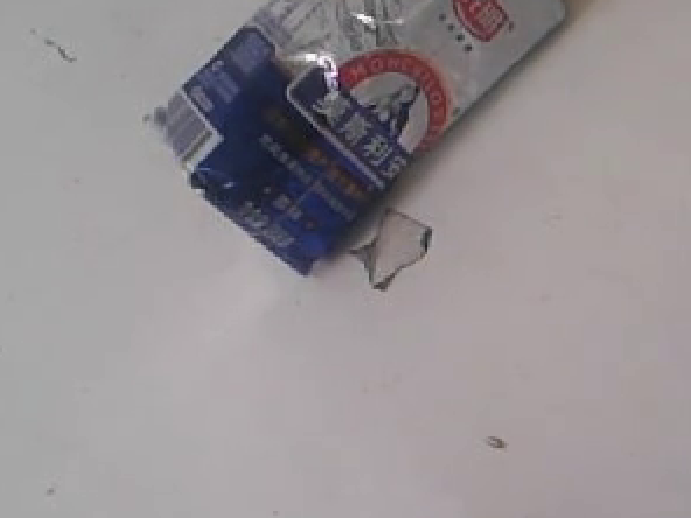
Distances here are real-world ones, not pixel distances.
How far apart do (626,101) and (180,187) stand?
145 millimetres

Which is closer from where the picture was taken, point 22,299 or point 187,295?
point 187,295

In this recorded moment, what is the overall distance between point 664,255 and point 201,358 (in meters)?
0.130

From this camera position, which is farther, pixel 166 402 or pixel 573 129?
pixel 166 402

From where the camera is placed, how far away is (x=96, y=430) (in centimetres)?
32.0

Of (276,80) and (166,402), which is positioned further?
(166,402)

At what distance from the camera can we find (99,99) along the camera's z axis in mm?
408

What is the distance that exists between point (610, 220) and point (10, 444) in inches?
7.39

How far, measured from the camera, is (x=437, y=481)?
0.243 m

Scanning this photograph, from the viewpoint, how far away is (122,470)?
1.002 ft

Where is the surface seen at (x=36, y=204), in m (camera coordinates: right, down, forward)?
(-0.102, -0.018, 0.397)

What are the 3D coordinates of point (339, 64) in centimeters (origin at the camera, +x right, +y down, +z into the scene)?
(-0.1, -4.4, 26.6)

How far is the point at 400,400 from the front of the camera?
0.261 metres

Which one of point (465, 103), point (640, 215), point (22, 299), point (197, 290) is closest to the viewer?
point (640, 215)

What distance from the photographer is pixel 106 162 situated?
385mm

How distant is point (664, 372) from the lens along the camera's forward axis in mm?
223

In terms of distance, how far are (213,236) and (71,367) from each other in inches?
2.22

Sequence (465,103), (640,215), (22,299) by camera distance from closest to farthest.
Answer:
(640,215) < (465,103) < (22,299)

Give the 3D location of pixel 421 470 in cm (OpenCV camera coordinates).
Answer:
(1.6, 4.6, 24.7)

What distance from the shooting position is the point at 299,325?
0.966ft

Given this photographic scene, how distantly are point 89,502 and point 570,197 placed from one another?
0.148 m

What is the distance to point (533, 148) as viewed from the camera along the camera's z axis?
0.914ft

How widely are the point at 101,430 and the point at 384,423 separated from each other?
9.5cm
